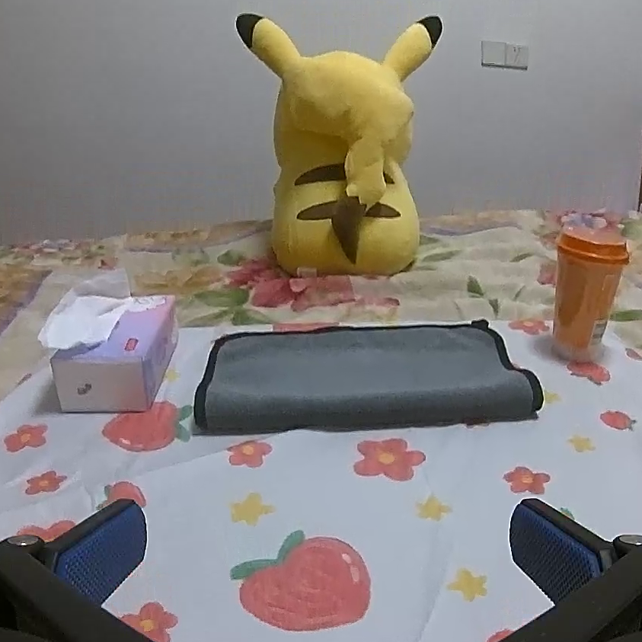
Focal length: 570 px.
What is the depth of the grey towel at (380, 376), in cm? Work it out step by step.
Real size: about 29.7 cm
Edge pixels: (200, 383), (528, 371)
Size in pixels = sqrt((528 - 200)^2 + (383 - 371)^2) = 328 px
Distance from the camera = focal length * real size / size in pixels = 570 * 29.7 / 328 = 51.6 cm
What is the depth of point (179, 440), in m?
0.45
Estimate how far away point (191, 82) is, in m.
1.60
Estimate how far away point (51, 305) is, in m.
0.76
